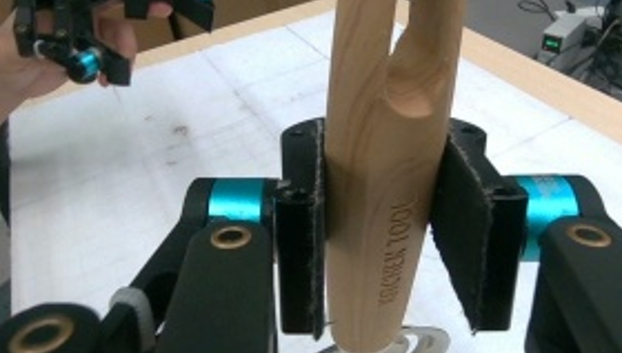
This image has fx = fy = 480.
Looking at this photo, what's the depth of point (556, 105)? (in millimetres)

492 mm

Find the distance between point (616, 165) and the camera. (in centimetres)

40.7 cm

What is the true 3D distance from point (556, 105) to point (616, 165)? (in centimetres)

10.7 cm

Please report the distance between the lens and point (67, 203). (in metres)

0.450 m

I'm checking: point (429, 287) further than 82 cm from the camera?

no

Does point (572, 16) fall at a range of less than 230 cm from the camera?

yes

